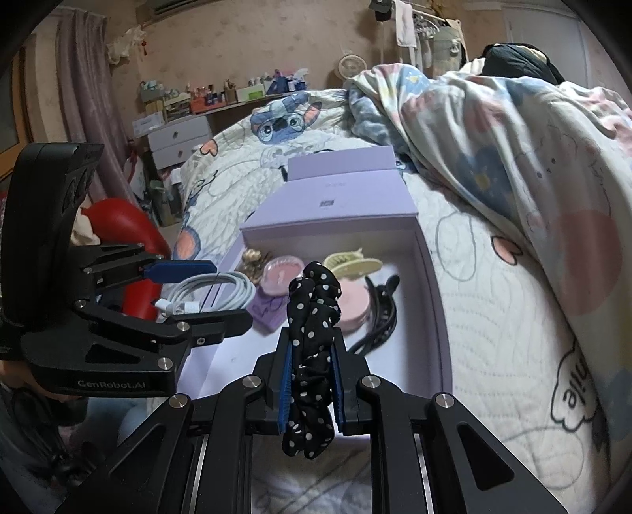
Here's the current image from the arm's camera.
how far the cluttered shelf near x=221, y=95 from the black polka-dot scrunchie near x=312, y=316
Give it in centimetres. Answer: Roughly 186.0 cm.
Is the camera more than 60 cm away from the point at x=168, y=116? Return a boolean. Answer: True
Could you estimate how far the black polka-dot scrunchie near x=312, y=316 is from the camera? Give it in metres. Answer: Roughly 0.112 m.
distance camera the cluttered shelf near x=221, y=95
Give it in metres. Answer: Roughly 1.318 m.
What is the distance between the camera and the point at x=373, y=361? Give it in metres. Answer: Roughly 0.198 m.
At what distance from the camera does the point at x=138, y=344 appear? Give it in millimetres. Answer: Roughly 94 mm.
